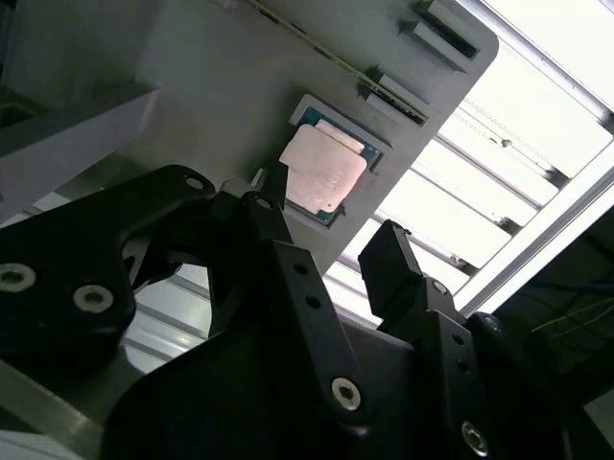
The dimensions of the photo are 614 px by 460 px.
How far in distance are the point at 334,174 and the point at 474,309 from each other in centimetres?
15.9

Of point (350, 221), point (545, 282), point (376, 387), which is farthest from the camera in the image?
point (545, 282)

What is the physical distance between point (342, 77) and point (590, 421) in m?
1.400

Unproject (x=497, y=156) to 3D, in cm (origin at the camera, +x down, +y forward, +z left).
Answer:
(-4.3, 22.8, -11.6)

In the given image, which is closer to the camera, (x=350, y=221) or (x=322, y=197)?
(x=322, y=197)

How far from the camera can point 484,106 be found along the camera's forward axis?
0.214 meters

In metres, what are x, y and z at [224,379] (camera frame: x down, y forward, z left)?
(0.026, 0.064, 0.014)

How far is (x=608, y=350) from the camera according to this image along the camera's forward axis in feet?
4.389

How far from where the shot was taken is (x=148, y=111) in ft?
0.683

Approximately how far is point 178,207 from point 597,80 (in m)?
0.234

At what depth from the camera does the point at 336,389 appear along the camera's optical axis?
6.2cm

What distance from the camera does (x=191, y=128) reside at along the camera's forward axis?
0.214 meters

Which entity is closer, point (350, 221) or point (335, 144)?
point (335, 144)

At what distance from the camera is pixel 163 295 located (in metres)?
0.280

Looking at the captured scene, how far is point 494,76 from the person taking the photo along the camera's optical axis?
206 millimetres

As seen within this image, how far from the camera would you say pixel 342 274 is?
269 mm

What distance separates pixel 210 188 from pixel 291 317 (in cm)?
5.6

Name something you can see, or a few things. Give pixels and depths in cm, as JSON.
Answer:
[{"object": "cpu", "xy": [323, 168], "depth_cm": 20.9}]
